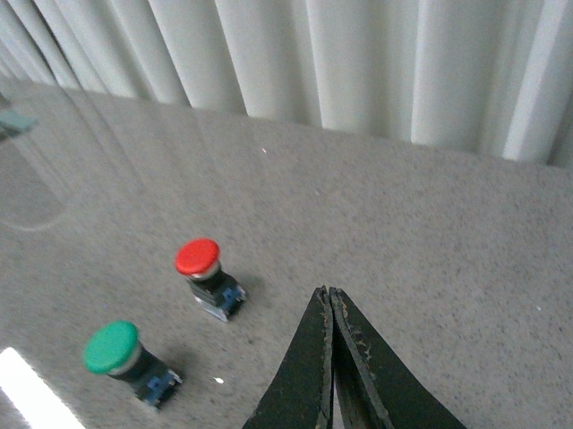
Question: Which is farther from the spot the photo was taken from, the point at [409, 210] or the point at [414, 290]?
a. the point at [414, 290]
b. the point at [409, 210]
Answer: b.

Question: Less than 60 cm between the lens and the point at [242, 358]?
a. Yes
b. No
Answer: a.

Question: I want the one farther from the camera, the point at [530, 280] or the point at [393, 230].
a. the point at [393, 230]
b. the point at [530, 280]
Answer: a.

Question: What's the distance to the point at [534, 35] from the camera position?
a. 35.1 cm
b. 20.5 cm
Answer: a.

Question: How far would I have to move to get from the point at [233, 405] to the point at [534, 35] in a straight line?
a. 44.3 cm
b. 89.6 cm
Answer: a.

Question: Measure how far the point at [409, 210] and the point at [530, 280] are from each other.
a. 13.1 cm
b. 24.9 cm
Answer: a.

Question: Are the camera and the point at [233, 405] separated by more than 13 cm?
a. No
b. Yes
Answer: b.

